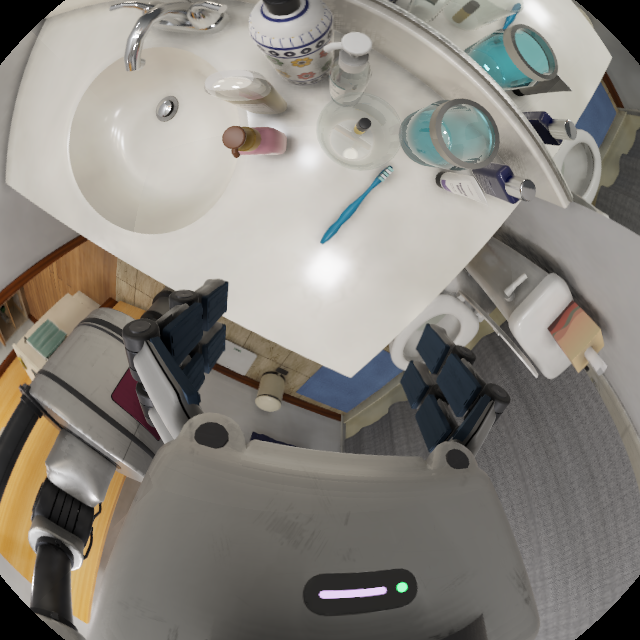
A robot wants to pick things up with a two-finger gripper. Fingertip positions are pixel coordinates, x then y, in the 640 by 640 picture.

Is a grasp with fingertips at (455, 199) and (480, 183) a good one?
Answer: Yes

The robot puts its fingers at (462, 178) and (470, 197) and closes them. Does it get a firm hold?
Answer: No

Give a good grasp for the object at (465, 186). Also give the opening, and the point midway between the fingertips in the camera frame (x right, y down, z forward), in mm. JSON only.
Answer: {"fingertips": [[458, 168], [474, 207]], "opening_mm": 55, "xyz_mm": [179, -161, 234]}

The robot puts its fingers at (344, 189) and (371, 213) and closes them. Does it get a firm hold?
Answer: Yes

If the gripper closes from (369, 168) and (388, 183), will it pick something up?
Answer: No

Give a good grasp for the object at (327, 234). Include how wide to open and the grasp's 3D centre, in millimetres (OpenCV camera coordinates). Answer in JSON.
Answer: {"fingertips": [[344, 197], [363, 213]], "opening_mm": 37, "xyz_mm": [51, -169, 336]}

